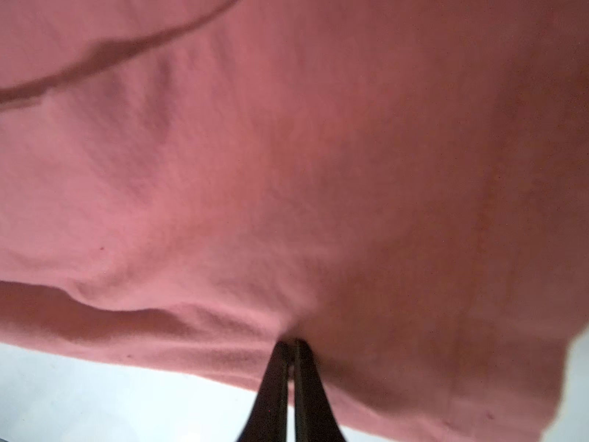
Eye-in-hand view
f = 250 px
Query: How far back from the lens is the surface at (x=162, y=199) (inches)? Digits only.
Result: 3
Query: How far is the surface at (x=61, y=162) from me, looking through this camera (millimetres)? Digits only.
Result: 75
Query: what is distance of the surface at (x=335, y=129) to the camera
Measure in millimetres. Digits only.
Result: 66
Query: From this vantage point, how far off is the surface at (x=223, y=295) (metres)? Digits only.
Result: 0.09
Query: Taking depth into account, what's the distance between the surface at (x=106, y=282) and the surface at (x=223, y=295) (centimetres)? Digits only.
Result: 5
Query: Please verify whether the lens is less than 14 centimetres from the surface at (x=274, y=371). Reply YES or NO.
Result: YES
